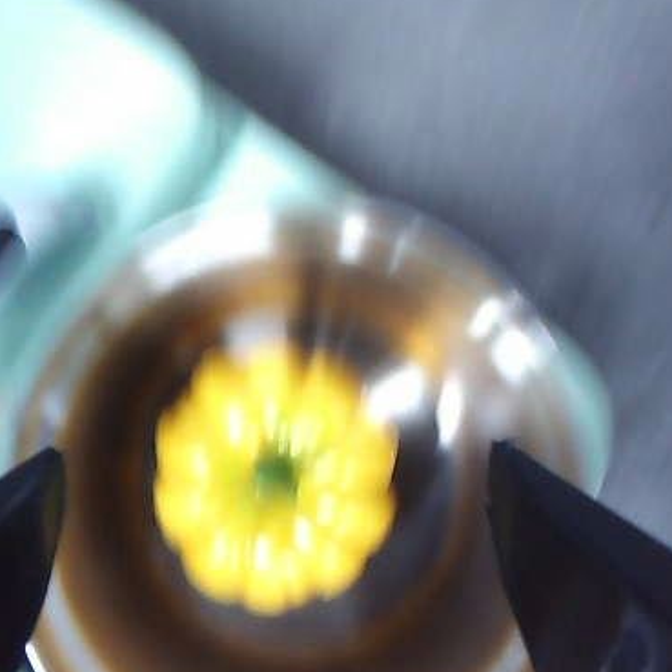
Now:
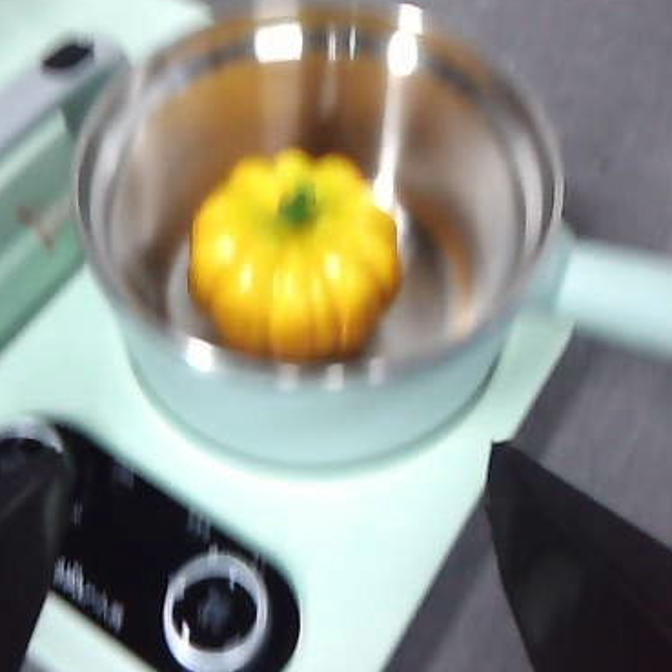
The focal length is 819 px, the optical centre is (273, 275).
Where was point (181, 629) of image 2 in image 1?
out of view
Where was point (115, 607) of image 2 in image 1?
out of view
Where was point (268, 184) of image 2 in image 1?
[242, 424]
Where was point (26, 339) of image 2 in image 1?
out of view
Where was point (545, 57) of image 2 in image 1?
[616, 33]
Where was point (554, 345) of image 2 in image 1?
hidden
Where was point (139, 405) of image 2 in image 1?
hidden
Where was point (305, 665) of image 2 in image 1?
out of view
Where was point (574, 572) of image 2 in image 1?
on the gripper
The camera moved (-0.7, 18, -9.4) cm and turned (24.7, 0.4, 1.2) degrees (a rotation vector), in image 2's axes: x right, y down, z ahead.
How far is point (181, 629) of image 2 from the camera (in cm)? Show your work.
In image 1: out of view, so can't triangulate
Depth ≈ 25.3 cm
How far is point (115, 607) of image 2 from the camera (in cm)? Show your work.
In image 1: out of view, so can't triangulate
Depth ≈ 27.3 cm
